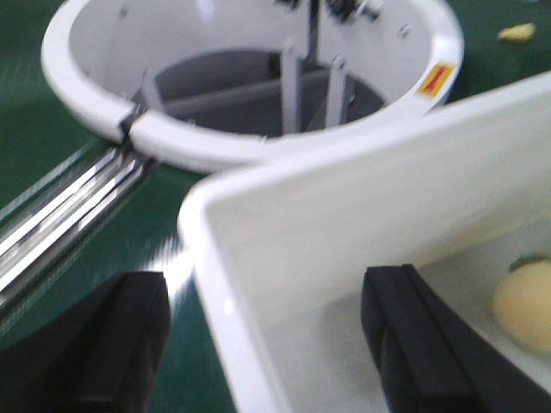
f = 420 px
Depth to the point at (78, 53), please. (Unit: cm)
I'd estimate 69.9 centimeters.
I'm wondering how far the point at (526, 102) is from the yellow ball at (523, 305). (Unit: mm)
It comes to 182 millimeters.
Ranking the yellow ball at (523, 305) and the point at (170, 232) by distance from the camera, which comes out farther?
Farther: the point at (170, 232)
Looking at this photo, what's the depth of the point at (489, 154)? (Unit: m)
Approximately 0.309 meters.
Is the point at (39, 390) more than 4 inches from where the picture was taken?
no
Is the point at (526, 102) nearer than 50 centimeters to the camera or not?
yes
